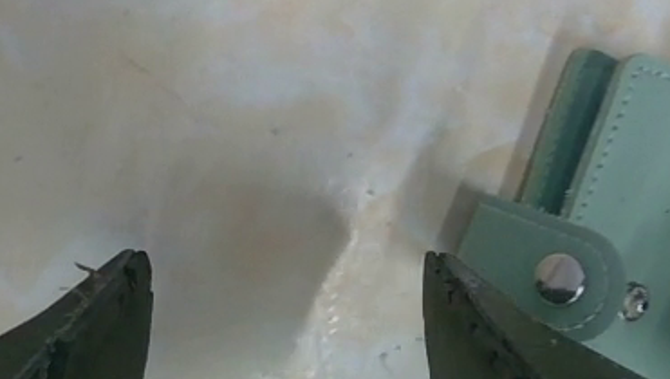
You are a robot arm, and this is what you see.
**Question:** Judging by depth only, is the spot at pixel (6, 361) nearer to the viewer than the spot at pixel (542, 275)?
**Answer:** Yes

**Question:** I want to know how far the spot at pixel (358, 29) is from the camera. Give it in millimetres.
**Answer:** About 167 mm

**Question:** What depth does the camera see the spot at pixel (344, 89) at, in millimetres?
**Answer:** About 167 mm

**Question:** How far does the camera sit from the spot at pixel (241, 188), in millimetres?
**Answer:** About 163 mm

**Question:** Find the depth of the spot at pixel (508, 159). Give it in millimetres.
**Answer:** About 184 mm

